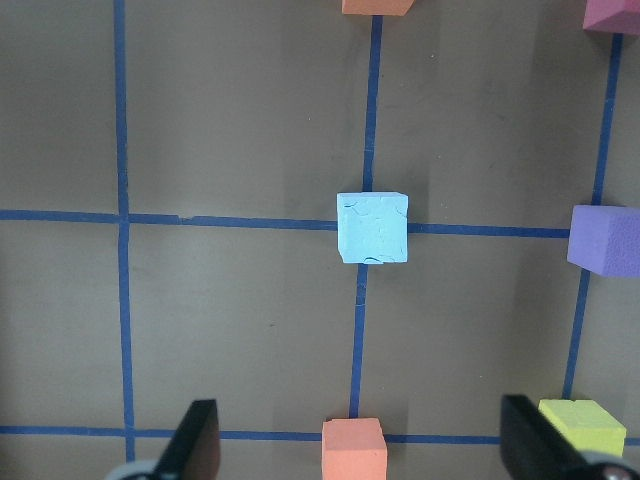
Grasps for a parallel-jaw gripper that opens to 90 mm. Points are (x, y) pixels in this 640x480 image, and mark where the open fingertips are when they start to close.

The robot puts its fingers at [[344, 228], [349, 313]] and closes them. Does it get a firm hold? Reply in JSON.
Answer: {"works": false, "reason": "finger_hits_object"}

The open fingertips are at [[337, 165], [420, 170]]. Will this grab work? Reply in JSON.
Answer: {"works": false, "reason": "misses"}

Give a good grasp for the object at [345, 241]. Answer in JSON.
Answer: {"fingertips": [[329, 226], [412, 225]]}

